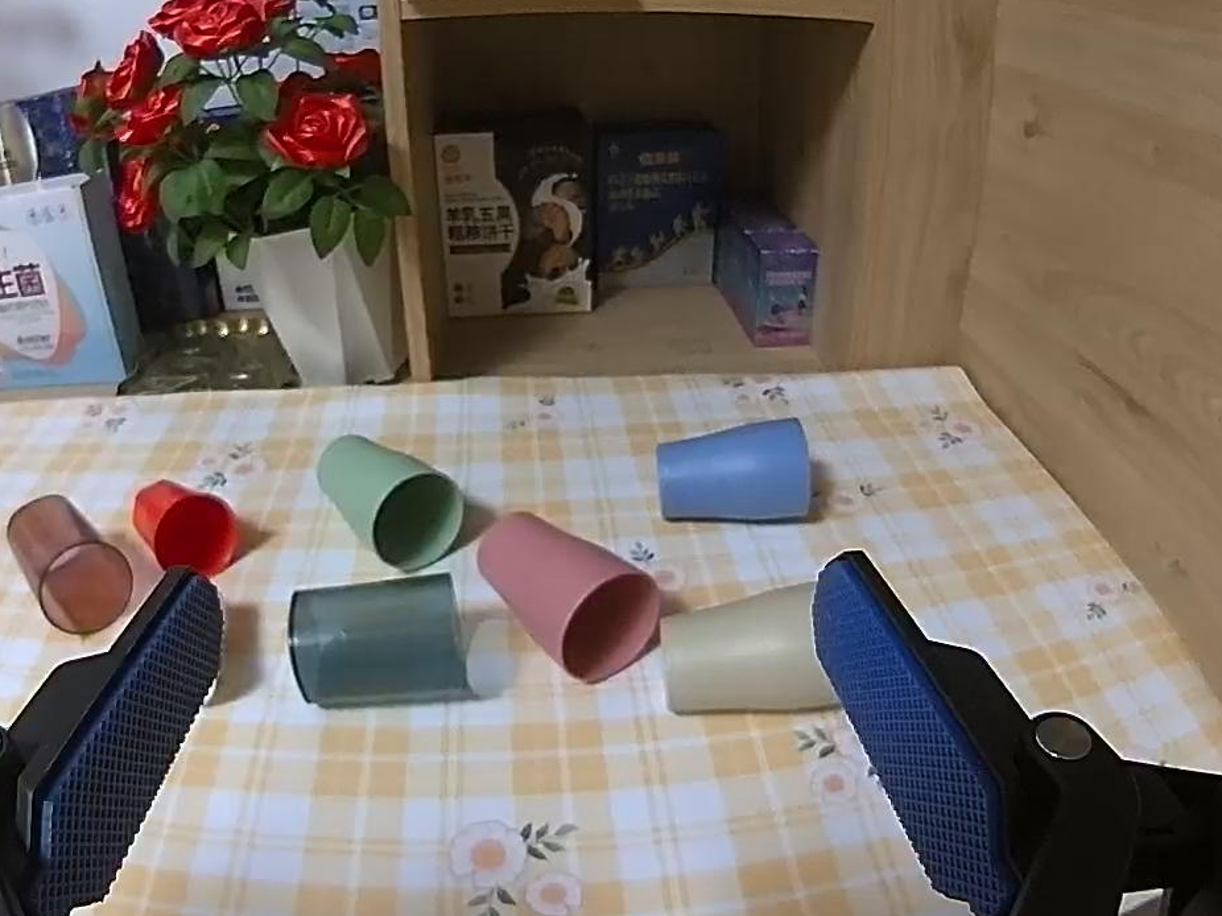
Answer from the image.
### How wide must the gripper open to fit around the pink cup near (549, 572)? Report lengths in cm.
6.2 cm

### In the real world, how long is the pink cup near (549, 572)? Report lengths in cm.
11.9 cm

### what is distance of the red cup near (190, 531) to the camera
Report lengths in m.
0.528 m

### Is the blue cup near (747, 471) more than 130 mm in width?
No

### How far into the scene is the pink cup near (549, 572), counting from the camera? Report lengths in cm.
44.1 cm

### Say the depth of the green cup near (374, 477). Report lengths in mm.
526 mm

